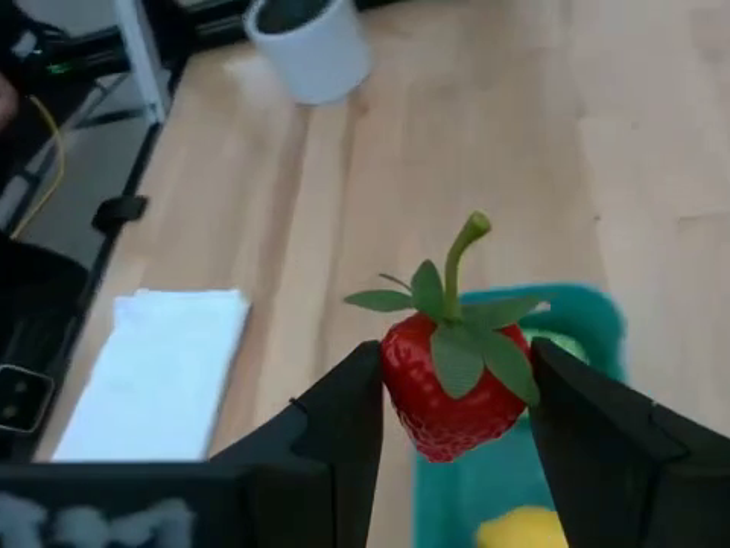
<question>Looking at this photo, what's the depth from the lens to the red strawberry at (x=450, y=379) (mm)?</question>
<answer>I'd estimate 88 millimeters.</answer>
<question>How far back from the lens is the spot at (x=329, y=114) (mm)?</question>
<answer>Around 470 millimeters.</answer>
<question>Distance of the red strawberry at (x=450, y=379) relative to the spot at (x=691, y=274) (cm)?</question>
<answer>approx 26.7 centimeters</answer>
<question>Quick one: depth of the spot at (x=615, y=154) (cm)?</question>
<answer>I'd say 34.0 centimeters.</answer>
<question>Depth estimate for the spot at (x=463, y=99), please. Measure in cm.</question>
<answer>Close to 41.9 centimeters.</answer>
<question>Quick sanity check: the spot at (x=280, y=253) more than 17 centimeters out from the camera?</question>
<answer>yes</answer>
